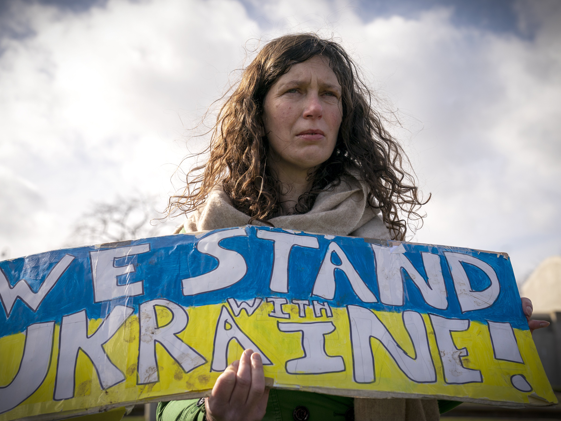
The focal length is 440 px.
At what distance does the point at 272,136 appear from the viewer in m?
1.96

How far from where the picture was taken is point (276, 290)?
151 cm

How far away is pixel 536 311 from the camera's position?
21841 mm

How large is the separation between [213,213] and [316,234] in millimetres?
409

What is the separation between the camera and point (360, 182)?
1.96 metres

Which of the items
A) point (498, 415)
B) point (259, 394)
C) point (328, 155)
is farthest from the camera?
point (498, 415)

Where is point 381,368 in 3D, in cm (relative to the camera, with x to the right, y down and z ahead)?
(33, 51, 144)

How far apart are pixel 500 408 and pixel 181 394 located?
9.76 m

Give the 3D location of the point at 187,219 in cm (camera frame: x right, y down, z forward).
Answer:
(-41, 4, 191)

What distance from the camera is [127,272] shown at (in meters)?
1.53

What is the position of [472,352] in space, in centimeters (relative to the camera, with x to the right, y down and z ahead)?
(67, 50, 155)

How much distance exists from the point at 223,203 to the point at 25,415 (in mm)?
954

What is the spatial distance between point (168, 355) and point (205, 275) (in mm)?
285

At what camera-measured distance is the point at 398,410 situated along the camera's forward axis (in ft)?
5.24

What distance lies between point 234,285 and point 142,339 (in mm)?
344

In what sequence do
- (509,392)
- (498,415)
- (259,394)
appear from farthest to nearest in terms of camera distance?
(498,415) > (509,392) > (259,394)

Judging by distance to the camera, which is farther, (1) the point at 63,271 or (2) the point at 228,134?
(2) the point at 228,134

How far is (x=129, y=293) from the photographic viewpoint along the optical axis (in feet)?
4.90

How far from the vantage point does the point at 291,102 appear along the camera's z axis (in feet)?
6.15

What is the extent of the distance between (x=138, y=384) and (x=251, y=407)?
0.37 m

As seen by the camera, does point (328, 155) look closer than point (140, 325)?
No

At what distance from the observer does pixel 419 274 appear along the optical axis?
1671 millimetres
